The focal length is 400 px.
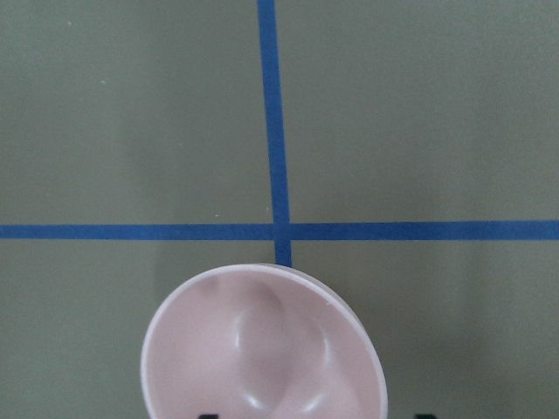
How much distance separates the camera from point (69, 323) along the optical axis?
0.298m

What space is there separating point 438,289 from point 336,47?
0.152 metres

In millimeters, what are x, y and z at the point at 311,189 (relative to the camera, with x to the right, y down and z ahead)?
(19, -11, 246)

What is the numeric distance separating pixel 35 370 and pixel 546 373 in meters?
0.349

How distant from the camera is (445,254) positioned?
22.9 cm

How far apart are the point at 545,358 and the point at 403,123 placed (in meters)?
0.152

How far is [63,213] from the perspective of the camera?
291 millimetres

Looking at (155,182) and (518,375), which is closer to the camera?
(518,375)

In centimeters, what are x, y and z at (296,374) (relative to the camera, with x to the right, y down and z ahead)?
(1.0, 10.4, 25.1)

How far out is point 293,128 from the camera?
0.805 ft

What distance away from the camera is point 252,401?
255 millimetres

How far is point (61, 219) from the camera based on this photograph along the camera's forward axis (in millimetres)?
292

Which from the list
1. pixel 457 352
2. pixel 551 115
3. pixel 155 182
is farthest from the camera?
pixel 155 182

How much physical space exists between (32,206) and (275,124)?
19.4cm

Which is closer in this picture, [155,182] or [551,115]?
[551,115]

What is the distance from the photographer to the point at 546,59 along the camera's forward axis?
0.687 ft

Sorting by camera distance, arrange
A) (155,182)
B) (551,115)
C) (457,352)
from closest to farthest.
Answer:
1. (551,115)
2. (457,352)
3. (155,182)

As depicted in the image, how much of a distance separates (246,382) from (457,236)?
0.511 feet

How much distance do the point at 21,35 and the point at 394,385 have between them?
0.346m

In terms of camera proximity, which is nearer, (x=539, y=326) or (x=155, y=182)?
(x=539, y=326)

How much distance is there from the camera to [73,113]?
0.282 m

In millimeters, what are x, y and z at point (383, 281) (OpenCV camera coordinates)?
(62, 44, 240)

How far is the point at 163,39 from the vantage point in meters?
0.260
